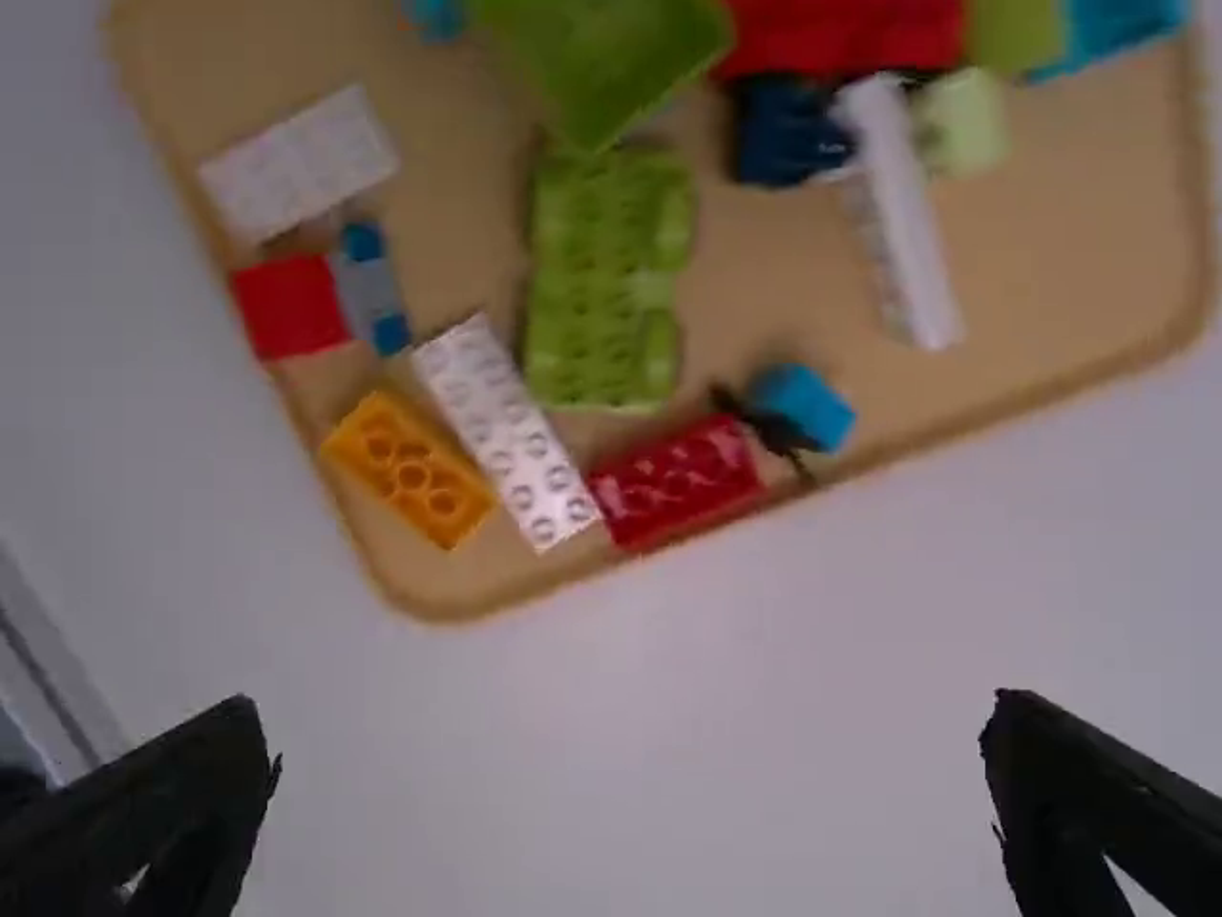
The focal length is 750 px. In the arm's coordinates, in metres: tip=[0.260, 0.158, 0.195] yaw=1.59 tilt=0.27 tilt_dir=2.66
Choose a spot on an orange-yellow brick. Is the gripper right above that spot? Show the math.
Orange-yellow brick: pixel (379, 444)
Spot straight below the gripper: (561, 436)
Error right in the image ≈ -0.069 m
Error up in the image ≈ 0.001 m
Image right, in the arm's axes = (cos(yaw), sin(yaw)) = (cos(1.59), sin(1.59)) = (-0.019, 1.000)
Image up, in the arm's axes = (-sin(yaw), cos(yaw)) = (-1.000, -0.019)
Move = error right · image right + error up · image up = -0.069 · (-0.019, 1.000) + 0.001 · (-1.000, -0.019) = (0.000, -0.069) m
Target = tip + move = (0.260, 0.158) + (0.000, -0.069) = (0.260, 0.089) m
Length of the move = √(0.000² + (-0.069)²) = 0.069 m
Lined up (within 0.02 m)? 0.069 ≥ 0.02, so no
